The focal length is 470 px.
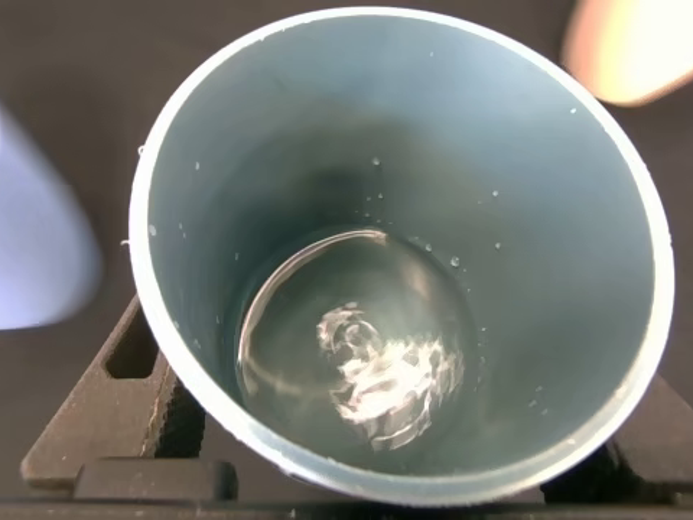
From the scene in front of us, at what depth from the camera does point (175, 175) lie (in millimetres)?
71

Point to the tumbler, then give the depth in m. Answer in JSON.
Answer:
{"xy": [286, 172], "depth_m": 0.106}

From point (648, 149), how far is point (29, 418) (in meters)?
0.311

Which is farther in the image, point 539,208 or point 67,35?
point 67,35

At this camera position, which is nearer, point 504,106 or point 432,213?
point 504,106

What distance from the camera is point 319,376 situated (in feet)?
0.418

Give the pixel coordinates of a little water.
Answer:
[358,360]

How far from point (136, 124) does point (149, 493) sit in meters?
0.199

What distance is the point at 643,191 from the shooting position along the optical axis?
6.9 centimetres

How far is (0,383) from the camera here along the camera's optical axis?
0.185 metres

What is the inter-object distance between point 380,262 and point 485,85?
0.198 ft

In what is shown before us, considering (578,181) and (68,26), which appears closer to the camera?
(578,181)

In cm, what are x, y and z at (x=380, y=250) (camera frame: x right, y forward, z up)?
(0.9, 13.4, 0.3)

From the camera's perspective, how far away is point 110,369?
0.078m

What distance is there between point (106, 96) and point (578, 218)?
8.84 inches

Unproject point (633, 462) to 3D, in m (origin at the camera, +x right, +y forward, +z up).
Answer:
(0.041, 0.069, -0.029)

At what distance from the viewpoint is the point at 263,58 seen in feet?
0.252

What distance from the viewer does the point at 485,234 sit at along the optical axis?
10.9 cm

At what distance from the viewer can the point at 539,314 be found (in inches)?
3.78
